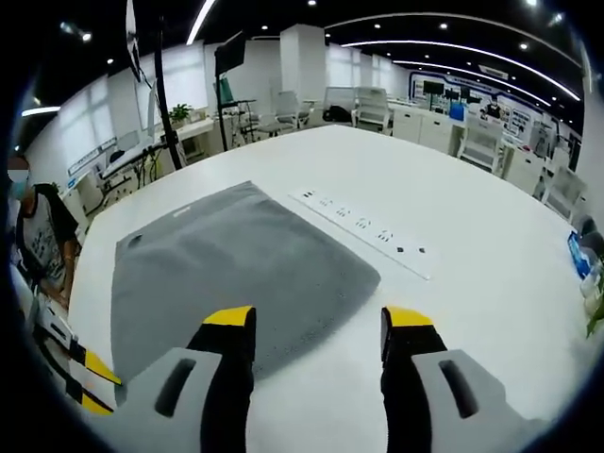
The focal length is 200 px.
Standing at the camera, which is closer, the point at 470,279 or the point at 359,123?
the point at 470,279

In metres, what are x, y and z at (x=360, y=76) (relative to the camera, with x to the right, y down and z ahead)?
(1.452, -4.365, 4.771)

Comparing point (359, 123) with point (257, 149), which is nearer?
point (257, 149)

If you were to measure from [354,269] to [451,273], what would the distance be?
0.135 metres

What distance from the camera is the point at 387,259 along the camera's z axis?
0.243 m

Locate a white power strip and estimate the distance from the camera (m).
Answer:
[363, 230], 0.290 m

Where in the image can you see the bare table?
(491, 311)

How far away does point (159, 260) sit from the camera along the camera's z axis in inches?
9.82

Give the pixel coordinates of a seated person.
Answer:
[38, 242]

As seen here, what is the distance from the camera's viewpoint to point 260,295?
8.19 inches

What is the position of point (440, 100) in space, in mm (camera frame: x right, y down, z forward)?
(3467, -3287, 3876)

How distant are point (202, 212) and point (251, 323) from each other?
0.326 meters

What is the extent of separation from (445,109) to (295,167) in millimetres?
5742

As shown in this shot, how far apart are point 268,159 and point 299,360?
52.7 cm

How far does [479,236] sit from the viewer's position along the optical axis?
25.9 centimetres

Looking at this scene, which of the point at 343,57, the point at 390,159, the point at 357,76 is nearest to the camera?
the point at 390,159

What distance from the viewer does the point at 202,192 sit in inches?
16.59

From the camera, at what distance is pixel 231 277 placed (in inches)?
8.98

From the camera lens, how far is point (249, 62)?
334.0cm

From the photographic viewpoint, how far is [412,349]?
62 millimetres
